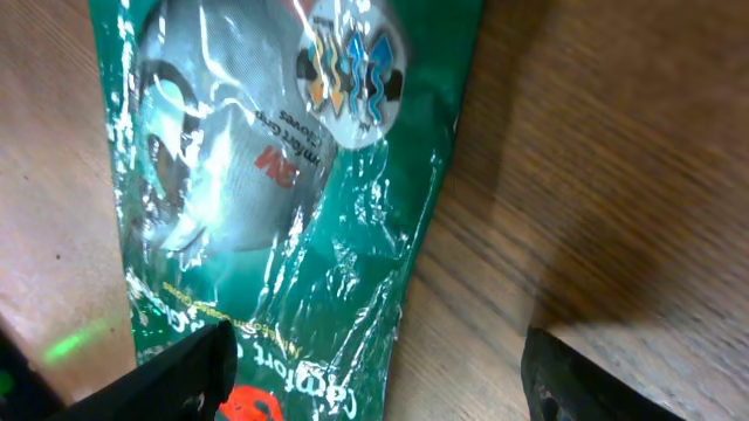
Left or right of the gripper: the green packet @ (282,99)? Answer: left
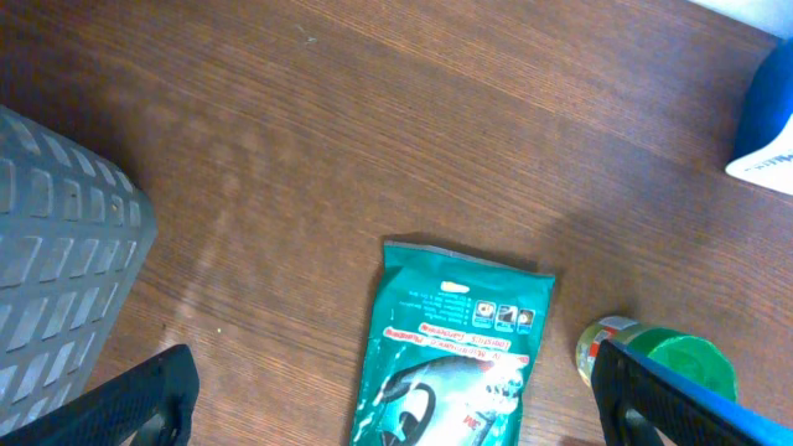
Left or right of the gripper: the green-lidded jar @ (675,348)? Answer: right
